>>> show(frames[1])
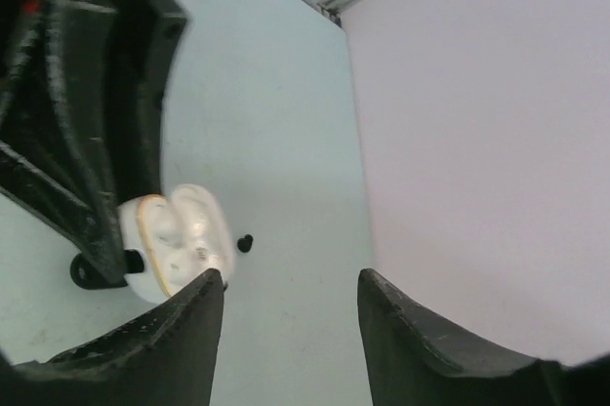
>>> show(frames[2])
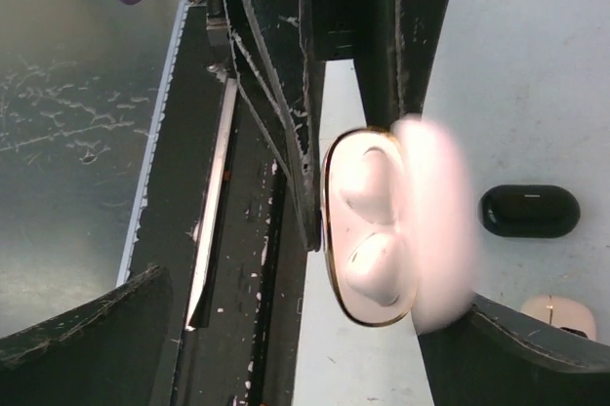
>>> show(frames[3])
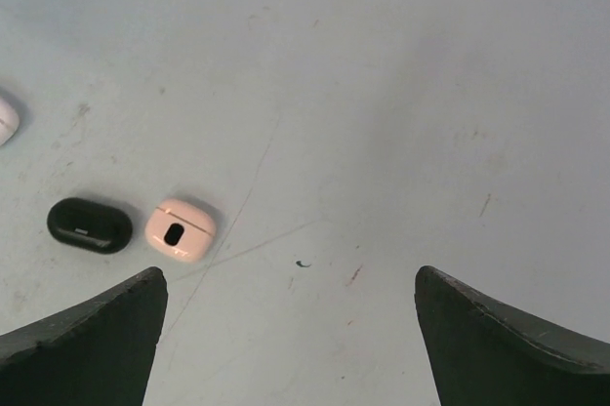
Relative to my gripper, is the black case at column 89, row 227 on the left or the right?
The answer is left.
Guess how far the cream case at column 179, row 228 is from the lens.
I'd say 336 mm.
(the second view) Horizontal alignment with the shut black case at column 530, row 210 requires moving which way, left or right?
right
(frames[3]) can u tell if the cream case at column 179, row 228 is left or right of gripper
The cream case at column 179, row 228? left.
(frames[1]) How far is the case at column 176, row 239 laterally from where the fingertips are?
Best guess: 53 mm left.
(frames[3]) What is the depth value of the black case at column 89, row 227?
324 mm.
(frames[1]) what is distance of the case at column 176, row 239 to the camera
Maybe 197 mm.
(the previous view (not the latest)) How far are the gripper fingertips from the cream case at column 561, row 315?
It's 218 mm.
